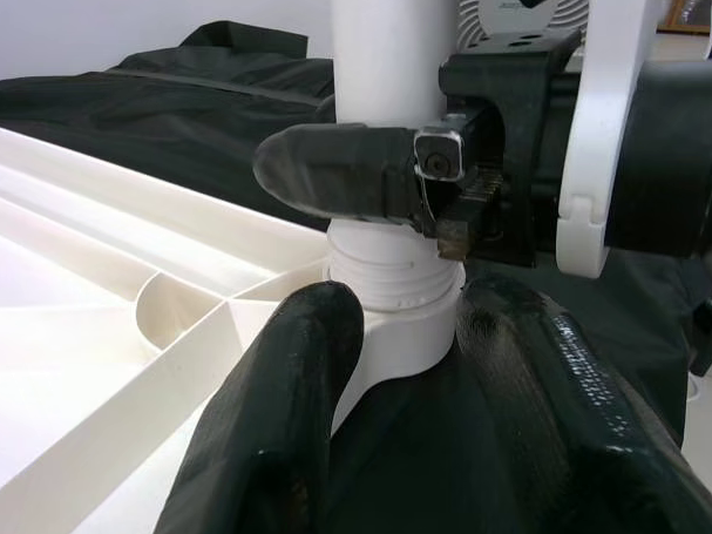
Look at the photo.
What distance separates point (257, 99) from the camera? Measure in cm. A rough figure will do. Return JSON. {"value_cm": 46}
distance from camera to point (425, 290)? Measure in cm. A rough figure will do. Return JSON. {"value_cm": 18}
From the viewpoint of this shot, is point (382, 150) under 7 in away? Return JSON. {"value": true}
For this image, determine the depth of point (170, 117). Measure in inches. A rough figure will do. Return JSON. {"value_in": 17}
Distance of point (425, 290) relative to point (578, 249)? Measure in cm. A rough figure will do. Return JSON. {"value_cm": 7}
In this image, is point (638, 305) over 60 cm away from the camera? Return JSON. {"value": false}
